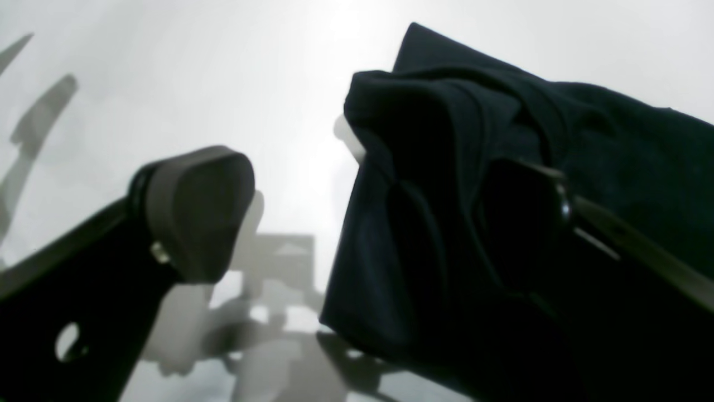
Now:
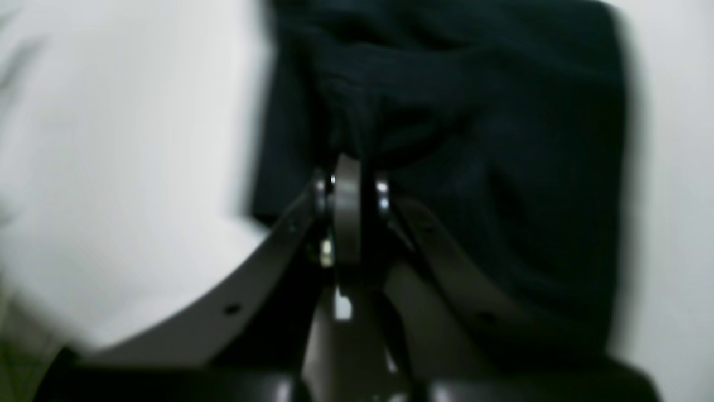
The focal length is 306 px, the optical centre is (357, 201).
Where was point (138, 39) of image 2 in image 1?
[186, 125]
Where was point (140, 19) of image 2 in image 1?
[188, 102]
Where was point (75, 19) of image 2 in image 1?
[113, 99]
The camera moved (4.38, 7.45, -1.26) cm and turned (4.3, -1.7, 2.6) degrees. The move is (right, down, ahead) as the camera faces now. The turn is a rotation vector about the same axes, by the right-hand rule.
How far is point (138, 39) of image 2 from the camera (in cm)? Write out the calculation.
In image 1: (186, 125)
Lens distortion: small
With the camera's turn undone = (186, 125) rotated by (-4.3, 1.7, -2.6) degrees = (197, 157)
Disparity in y = 157 − 39 = 118 px
Pixels from centre = 157 − 201 = -44 px
Depth = (focal length × move down − pixels from centre × move ahead) ÷ disparity = (306 × 7.45 − (-44) × (-1.26)) ÷ 118 = (2279.7 − 55.44) ÷ 118 = 2224.26 ÷ 118 = 18.8 cm
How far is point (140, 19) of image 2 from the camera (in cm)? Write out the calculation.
In image 1: (188, 102)
Lens distortion: small
With the camera's turn undone = (188, 102) rotated by (-4.3, 1.7, -2.6) degrees = (199, 135)
Disparity in y = 135 − 19 = 116 px
Pixels from centre = 135 − 201 = -66 px
Depth = (focal length × move down − pixels from centre × move ahead) ÷ disparity = (306 × 7.45 − (-66) × (-1.26)) ÷ 116 = (2279.7 − 83.16) ÷ 116 = 2196.54 ÷ 116 = 18.9 cm
